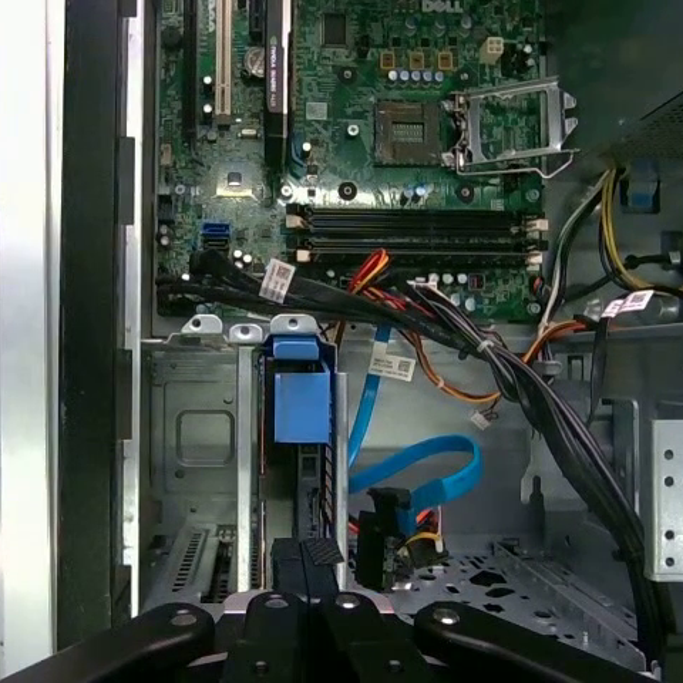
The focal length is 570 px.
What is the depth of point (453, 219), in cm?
34.9
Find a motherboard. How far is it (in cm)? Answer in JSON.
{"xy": [312, 127], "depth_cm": 35.7}
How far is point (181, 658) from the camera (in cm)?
10.1
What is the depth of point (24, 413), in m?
0.367
